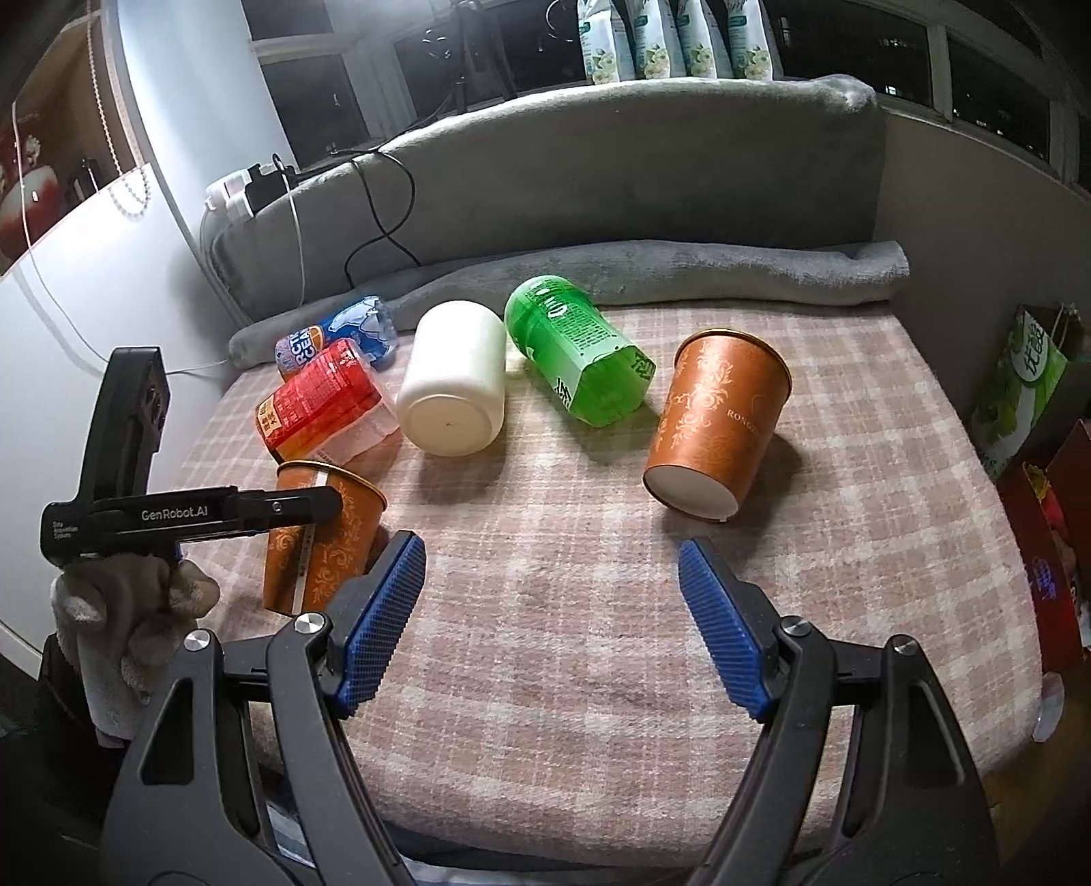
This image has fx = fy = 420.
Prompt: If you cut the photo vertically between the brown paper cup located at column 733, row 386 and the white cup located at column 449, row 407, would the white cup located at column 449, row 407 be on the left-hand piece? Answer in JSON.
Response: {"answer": "yes"}

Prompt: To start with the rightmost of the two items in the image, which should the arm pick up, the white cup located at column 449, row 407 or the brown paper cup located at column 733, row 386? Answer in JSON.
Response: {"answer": "the brown paper cup"}

